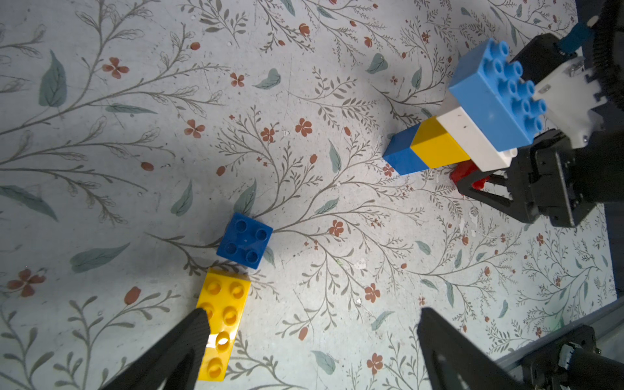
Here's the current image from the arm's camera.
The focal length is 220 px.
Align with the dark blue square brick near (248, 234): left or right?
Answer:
left
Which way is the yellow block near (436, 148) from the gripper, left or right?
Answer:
right
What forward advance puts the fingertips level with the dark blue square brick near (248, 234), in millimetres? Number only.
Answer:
72
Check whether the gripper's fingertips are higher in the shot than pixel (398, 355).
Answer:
yes
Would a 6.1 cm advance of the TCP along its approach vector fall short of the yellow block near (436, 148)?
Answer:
yes
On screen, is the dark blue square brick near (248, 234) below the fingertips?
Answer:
no
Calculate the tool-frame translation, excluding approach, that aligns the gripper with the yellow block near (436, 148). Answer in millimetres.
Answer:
108 right, 37 up
